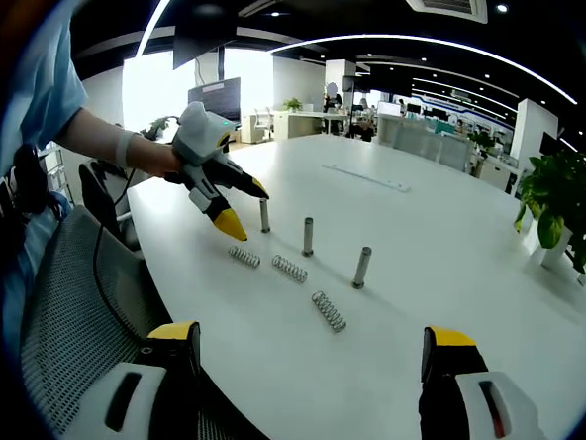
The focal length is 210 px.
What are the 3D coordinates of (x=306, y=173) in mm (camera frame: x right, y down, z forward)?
(38, -135, 601)

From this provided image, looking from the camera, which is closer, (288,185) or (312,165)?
(288,185)

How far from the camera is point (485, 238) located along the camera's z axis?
1.059 feet

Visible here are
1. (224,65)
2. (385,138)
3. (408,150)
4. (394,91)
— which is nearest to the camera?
(224,65)

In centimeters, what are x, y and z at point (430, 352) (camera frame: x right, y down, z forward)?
(5.2, 5.1, 5.6)

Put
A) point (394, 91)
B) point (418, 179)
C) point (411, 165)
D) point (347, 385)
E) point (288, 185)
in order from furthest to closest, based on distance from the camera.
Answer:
point (394, 91) → point (411, 165) → point (418, 179) → point (288, 185) → point (347, 385)

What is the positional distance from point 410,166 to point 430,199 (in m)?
0.33

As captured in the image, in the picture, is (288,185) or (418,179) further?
(418,179)

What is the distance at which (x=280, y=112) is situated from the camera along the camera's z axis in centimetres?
360.3

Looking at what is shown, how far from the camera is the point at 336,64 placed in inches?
162.28

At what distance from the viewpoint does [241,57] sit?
11.548ft

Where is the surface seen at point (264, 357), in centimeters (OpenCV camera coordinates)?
(-3.0, 13.3, 17.2)

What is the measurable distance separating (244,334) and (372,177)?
0.55 metres

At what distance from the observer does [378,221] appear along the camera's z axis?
38.2cm

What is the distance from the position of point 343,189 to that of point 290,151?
43.3cm

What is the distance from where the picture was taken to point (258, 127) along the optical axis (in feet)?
13.70

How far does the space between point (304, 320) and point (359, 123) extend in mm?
4098

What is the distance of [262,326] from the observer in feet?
0.67

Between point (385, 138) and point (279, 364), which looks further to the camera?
point (385, 138)

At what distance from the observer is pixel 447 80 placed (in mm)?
3621

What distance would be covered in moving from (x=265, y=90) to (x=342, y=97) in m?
1.80

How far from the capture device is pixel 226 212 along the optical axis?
25.6 centimetres

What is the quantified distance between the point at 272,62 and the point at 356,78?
7.983 feet
